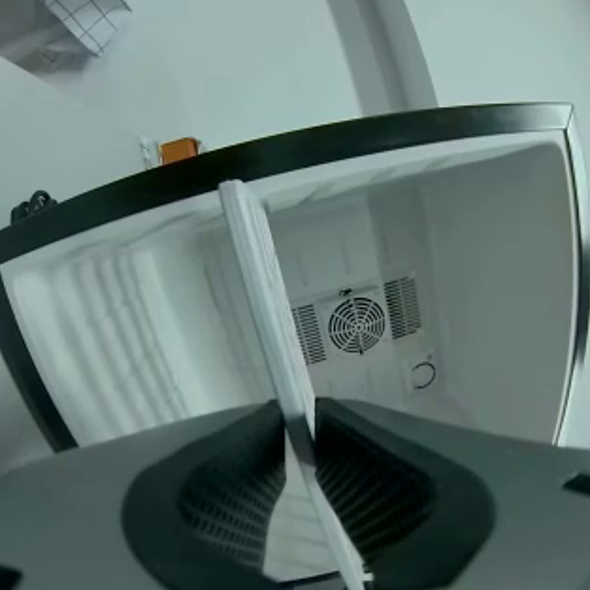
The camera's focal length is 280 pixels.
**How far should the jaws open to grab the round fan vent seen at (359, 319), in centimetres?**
8.4 centimeters

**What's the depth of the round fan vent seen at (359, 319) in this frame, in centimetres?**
39.5 centimeters

